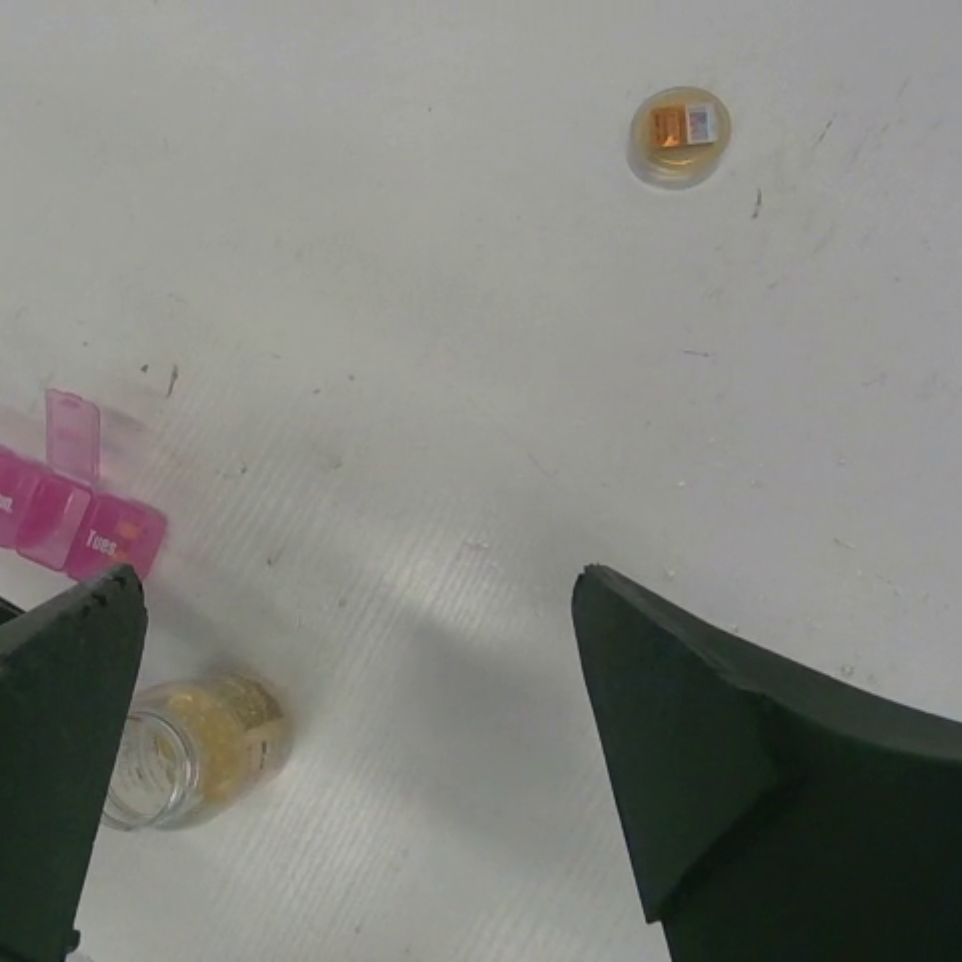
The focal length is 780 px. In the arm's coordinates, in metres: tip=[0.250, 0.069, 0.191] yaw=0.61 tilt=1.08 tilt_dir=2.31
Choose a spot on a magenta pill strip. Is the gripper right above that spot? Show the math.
Magenta pill strip: at (47, 512)
Going straight down, the gripper lands at: (457, 606)
Gap right in the image ~ -0.178 m
Gap up in the image ~ 0.040 m
Image right, in the arm's axes = (cos(yaw), sin(yaw)) = (cos(0.61), sin(0.61)) = (0.820, 0.573)
Image up, in the arm's axes = (-sin(yaw), cos(yaw)) = (-0.573, 0.820)
Move = gap right * image right + gap up * image up = -0.178 * (0.820, 0.573) + 0.040 * (-0.573, 0.820) = (-0.169, -0.069) m
New position = tip + move = (0.250, 0.069) + (-0.169, -0.069) = (0.081, 0.000) m
Length of the move = sqrt((-0.169)**2 + (-0.069)**2) = 0.183 m
Lined up (within 0.02 m)? 0.183 >= 0.02, so no
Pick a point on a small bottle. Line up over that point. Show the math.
Small bottle: at (207, 740)
Going straight down, the gripper lands at: (457, 606)
Gap right in the image ~ -0.076 m
Gap up in the image ~ -0.046 m
Image right, in the arm's axes = (cos(yaw), sin(yaw)) = (cos(0.61), sin(0.61)) = (0.820, 0.573)
Image up, in the arm's axes = (-sin(yaw), cos(yaw)) = (-0.573, 0.820)
Move = gap right * image right + gap up * image up = -0.076 * (0.820, 0.573) + (-0.046) * (-0.573, 0.820) = (-0.036, -0.081) m
New position = tip + move = (0.250, 0.069) + (-0.036, -0.081) = (0.214, -0.012) m
Length of the move = sqrt((-0.036)**2 + (-0.081)**2) = 0.089 m
Lined up before the move (within 0.02 m)? 0.089 >= 0.02, so no
